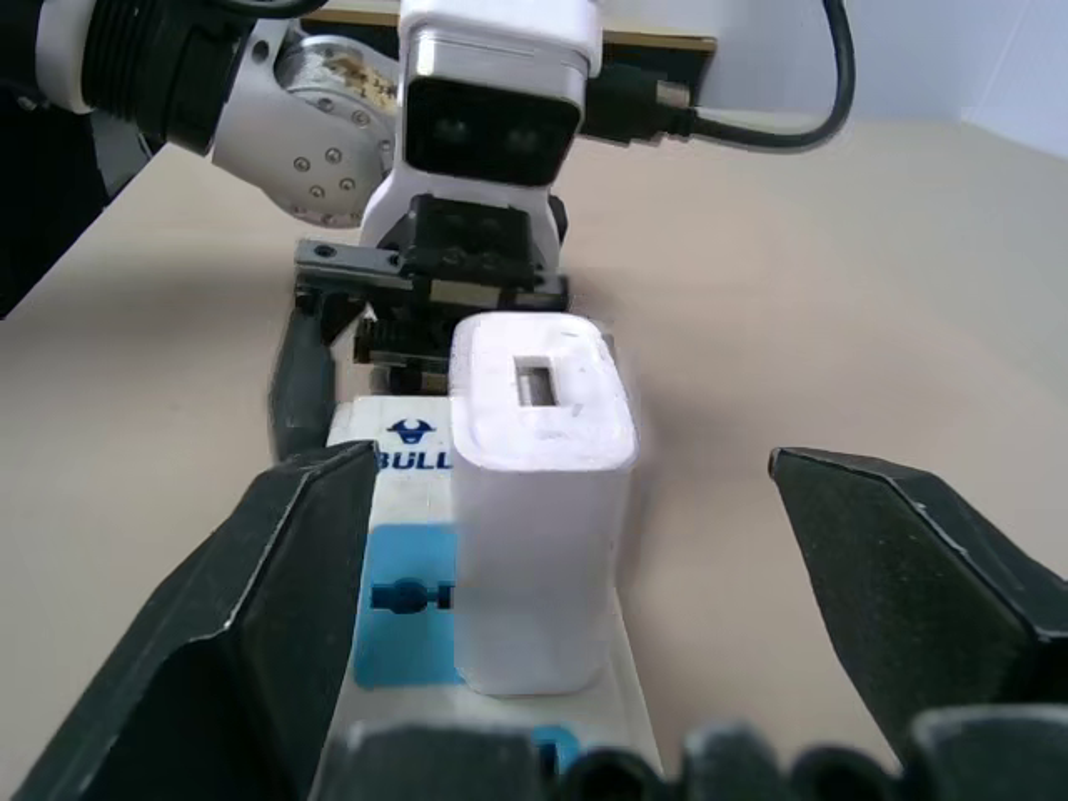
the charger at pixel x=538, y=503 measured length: 6.6 cm
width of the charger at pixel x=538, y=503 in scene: 2.5 cm
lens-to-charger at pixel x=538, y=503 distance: 9.4 cm
